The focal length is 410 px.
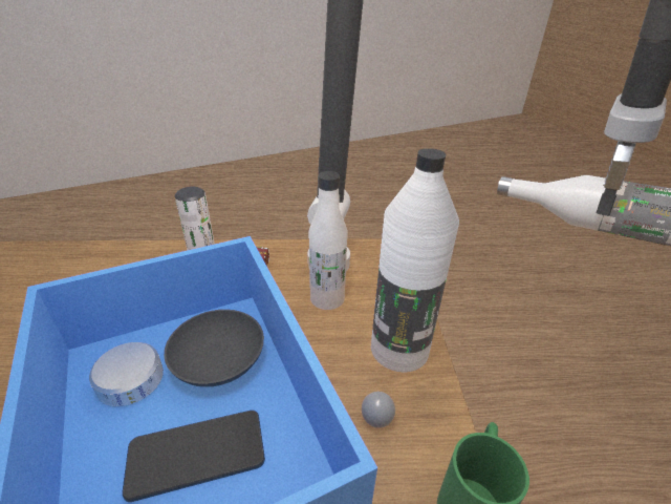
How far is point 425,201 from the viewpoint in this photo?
0.45m

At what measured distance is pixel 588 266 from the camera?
2042mm

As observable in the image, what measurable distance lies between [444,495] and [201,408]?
0.31m

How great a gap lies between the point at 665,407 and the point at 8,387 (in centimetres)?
180.1

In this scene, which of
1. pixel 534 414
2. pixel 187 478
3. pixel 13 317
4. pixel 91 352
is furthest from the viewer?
pixel 534 414

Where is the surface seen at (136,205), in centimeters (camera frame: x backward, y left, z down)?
(-244.9, 119.6, -28.1)

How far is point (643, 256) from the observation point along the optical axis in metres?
2.12

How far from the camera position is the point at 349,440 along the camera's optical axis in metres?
0.37

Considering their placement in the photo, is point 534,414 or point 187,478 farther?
point 534,414

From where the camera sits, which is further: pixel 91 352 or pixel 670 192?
pixel 91 352

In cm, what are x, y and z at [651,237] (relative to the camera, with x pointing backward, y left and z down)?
(-55.3, -42.9, -1.9)

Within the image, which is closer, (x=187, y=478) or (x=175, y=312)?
(x=187, y=478)

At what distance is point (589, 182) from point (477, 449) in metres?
0.41

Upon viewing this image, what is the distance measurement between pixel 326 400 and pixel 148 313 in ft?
1.17

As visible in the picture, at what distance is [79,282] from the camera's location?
0.55 m

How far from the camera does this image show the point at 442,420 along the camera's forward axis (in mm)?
524

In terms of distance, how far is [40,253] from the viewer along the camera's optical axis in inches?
31.42

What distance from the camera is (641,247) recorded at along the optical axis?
2.19 metres

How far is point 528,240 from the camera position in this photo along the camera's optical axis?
2.22m

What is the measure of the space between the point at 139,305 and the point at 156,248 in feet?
0.77

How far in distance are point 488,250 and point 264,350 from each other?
1.78 metres

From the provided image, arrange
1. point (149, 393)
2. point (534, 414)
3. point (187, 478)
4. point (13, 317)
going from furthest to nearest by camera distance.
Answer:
point (534, 414) > point (13, 317) > point (149, 393) > point (187, 478)

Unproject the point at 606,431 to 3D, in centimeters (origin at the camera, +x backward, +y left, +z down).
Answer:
(-131.8, -87.8, 57.9)
